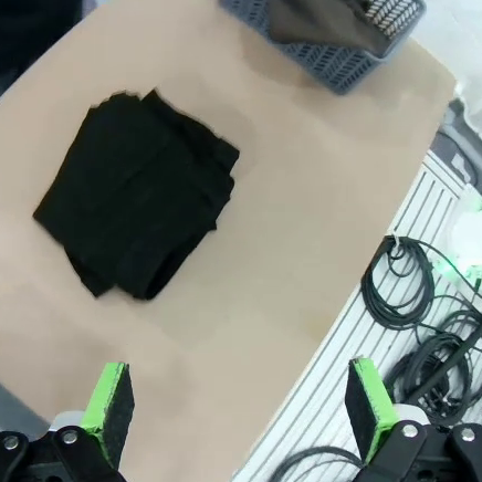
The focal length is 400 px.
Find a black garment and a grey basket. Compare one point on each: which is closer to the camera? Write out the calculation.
Black garment: at (142, 186), depth ≈ 44.0 cm
Grey basket: at (338, 67), depth ≈ 56.2 cm
Compare the depths: 44.0 < 56.2
Closer to the camera: black garment
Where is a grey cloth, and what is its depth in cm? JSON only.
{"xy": [322, 9], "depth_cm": 44.9}
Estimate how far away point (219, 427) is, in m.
0.495
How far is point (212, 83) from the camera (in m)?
0.574
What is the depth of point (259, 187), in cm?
56.1
